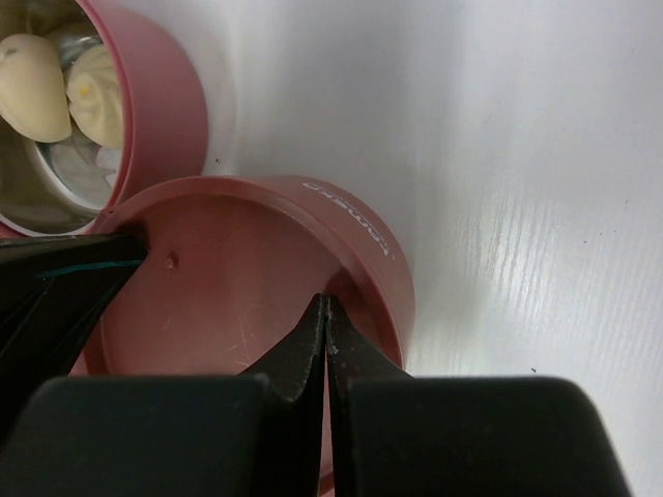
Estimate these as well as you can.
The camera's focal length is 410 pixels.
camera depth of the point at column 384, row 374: 3 in
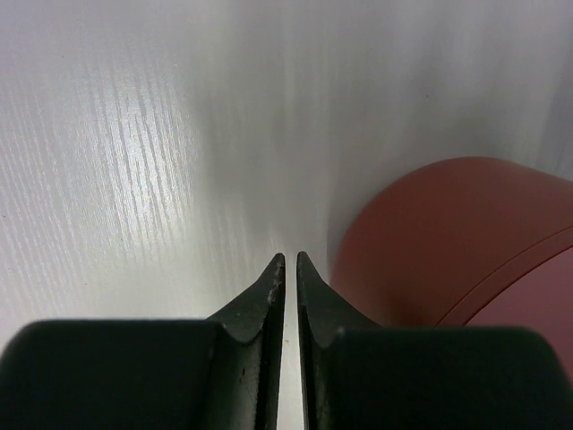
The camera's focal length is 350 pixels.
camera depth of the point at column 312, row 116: 7 in
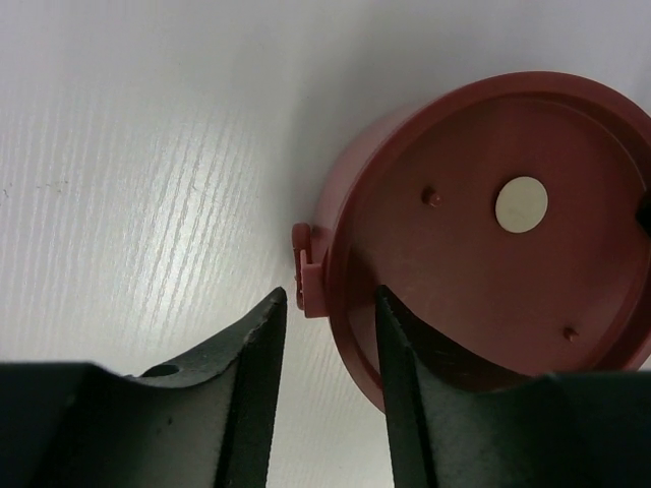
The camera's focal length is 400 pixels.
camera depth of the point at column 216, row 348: 3 in
